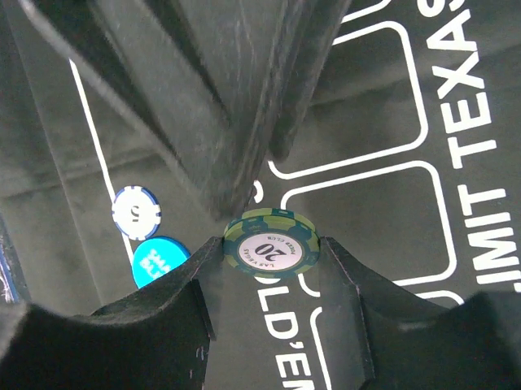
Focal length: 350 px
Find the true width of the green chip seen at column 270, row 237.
Approximately 3.7cm

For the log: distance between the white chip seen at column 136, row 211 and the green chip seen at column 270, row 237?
Approximately 15.4cm

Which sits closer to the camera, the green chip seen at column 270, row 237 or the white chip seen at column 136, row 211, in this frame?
The green chip

